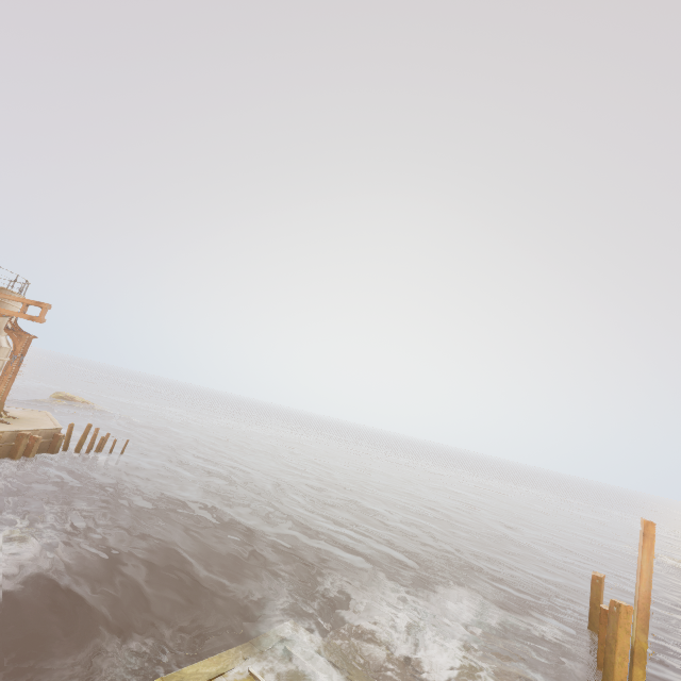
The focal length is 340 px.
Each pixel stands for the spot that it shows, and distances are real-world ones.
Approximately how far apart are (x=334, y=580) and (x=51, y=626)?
399 inches

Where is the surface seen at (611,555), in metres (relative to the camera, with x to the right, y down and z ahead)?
(26.94, 21.44, 33.88)

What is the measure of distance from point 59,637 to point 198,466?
73.6 ft

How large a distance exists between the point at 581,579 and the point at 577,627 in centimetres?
999

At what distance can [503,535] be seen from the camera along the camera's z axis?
31.5 meters

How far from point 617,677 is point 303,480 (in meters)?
28.2

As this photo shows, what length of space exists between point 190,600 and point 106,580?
2801 millimetres

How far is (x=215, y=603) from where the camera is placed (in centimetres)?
1150

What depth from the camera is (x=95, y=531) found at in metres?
14.4

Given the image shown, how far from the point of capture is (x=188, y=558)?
46.1 ft

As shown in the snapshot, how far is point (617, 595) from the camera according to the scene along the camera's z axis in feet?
73.3

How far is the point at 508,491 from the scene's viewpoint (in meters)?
75.1

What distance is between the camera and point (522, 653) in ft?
42.3

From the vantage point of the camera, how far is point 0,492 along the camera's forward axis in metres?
16.0

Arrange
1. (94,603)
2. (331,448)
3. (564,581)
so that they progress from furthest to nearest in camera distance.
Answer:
(331,448) → (564,581) → (94,603)

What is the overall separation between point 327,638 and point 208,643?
3427mm

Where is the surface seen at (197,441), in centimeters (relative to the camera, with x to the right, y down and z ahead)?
(-1817, 1276, 4322)

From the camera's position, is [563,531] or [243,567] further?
[563,531]

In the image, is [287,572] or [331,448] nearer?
[287,572]

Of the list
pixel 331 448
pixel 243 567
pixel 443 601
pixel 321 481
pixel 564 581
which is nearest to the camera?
pixel 243 567

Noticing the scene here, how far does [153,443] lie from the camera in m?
35.5

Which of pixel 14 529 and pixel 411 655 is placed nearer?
pixel 411 655

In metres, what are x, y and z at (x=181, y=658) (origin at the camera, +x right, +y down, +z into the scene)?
(-4.16, 8.32, 8.91)
